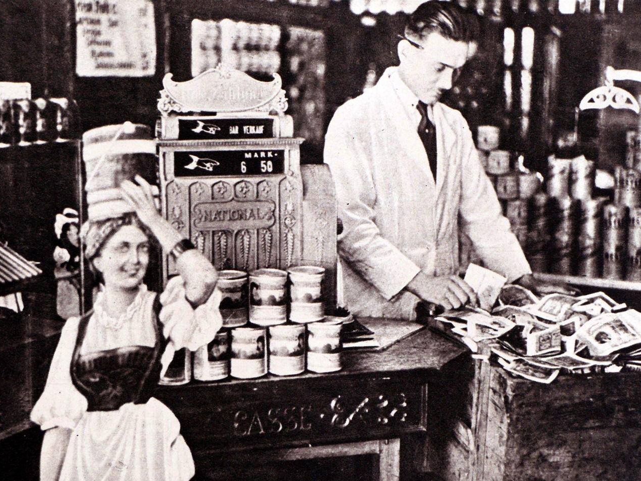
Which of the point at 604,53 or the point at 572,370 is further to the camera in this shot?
the point at 604,53

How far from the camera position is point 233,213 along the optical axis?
2454mm

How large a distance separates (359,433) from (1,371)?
45.4 inches

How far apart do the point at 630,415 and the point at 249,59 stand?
1.78 m

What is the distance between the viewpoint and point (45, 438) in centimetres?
235

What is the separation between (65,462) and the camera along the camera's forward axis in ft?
7.71

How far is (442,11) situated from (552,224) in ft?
3.32

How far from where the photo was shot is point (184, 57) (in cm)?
266

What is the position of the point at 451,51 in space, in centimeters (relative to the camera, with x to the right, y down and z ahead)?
(51, -74, 290)

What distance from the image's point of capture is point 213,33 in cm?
266

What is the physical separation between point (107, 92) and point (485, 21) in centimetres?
149

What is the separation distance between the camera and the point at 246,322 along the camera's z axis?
2.37m

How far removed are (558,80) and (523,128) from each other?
237 mm

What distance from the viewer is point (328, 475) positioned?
269cm

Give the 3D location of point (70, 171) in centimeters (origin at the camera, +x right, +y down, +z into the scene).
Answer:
(-83, -23, 249)

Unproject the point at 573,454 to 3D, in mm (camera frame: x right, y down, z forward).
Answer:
(803, 677, 2350)

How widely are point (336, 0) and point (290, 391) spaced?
4.79ft

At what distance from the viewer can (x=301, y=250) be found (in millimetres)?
2517

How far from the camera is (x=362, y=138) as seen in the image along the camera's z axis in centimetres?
288

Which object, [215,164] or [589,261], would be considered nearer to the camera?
[215,164]

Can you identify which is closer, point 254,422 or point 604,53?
point 254,422
